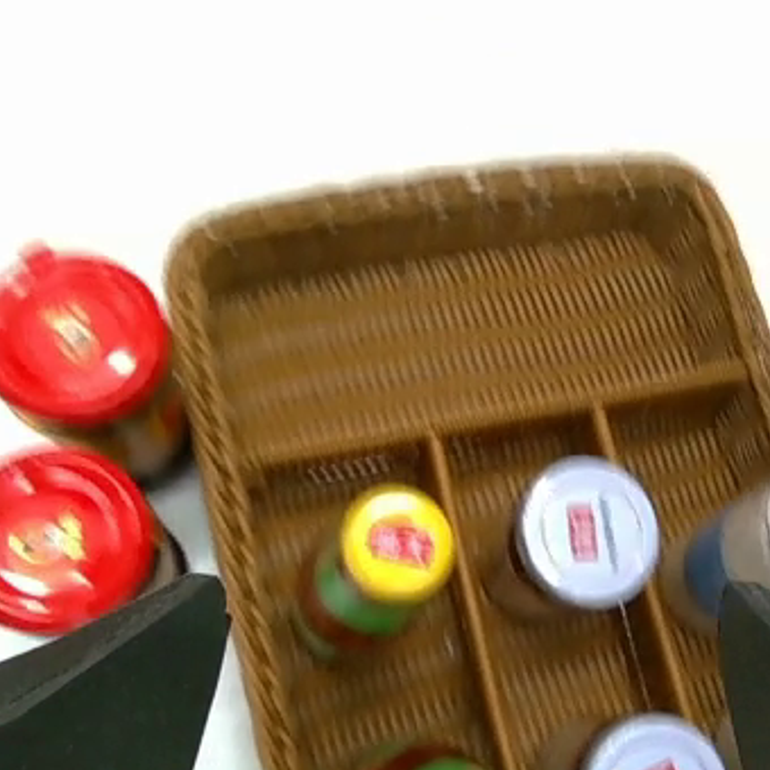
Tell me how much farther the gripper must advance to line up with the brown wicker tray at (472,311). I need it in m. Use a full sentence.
Along where the gripper points, the separation between its tips and the brown wicker tray at (472,311) is 0.314 m.

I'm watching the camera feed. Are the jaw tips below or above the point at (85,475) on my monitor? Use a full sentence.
In the picture, the jaw tips are below the point at (85,475).

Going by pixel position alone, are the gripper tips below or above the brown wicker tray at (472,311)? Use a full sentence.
The gripper tips appear below the brown wicker tray at (472,311) in the picture.

